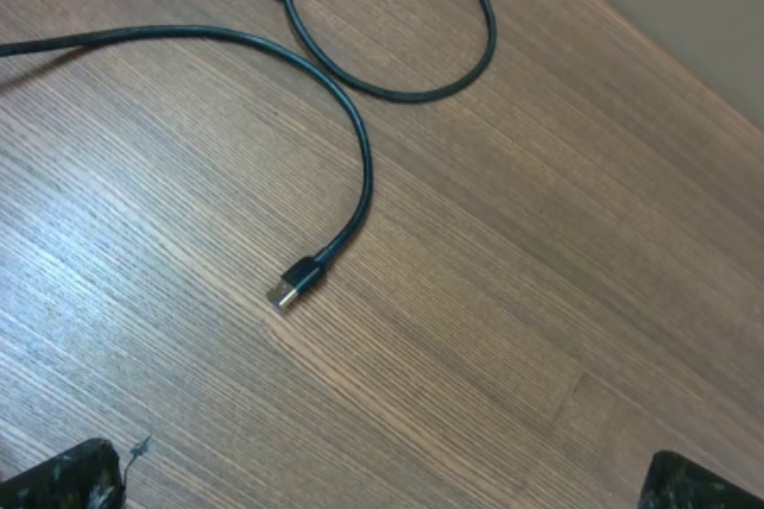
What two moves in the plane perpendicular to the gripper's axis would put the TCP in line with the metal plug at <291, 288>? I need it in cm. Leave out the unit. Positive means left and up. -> (5.1, -5.7)
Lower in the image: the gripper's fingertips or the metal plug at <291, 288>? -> the gripper's fingertips
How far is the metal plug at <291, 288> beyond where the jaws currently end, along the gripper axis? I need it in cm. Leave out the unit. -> 18.4
